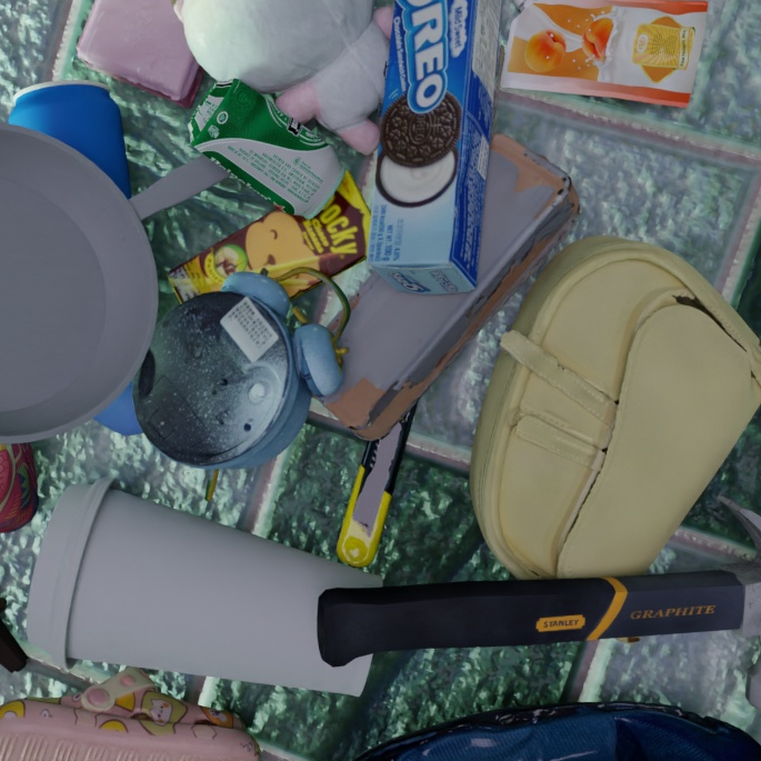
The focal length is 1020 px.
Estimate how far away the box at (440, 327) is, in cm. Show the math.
Opposite edges: (549, 161), (328, 412)
Physical size parallel to the image plane ≈ 22.3 cm
Size in the image = √((549 − 328)² + (412 − 161)²) = 334 px
Distance from the camera = focal length × physical size / size in the image = 1020 × 22.3 / 334 = 68.1 cm
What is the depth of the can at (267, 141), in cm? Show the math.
Opposite edges: (201, 101), (334, 194)
Physical size parallel to the image plane ≈ 10.6 cm
Size in the image = √((334 − 201)² + (194 − 101)²) = 162 px
Distance from the camera = focal length × physical size / size in the image = 1020 × 10.6 / 162 = 66.7 cm
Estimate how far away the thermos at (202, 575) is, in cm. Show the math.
Opposite edges: (40, 544), (381, 584)
Physical size parallel to the image plane ≈ 23.4 cm
Size in the image = √((381 − 40)² + (584 − 544)²) = 343 px
Distance from the camera = focal length × physical size / size in the image = 1020 × 23.4 / 343 = 69.6 cm
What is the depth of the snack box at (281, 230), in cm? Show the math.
Opposite edges: (179, 300), (364, 201)
Physical size parallel to the image plane ≈ 14.9 cm
Size in the image = √((364 − 179)² + (300 − 201)²) = 210 px
Distance from the camera = focal length × physical size / size in the image = 1020 × 14.9 / 210 = 72.4 cm
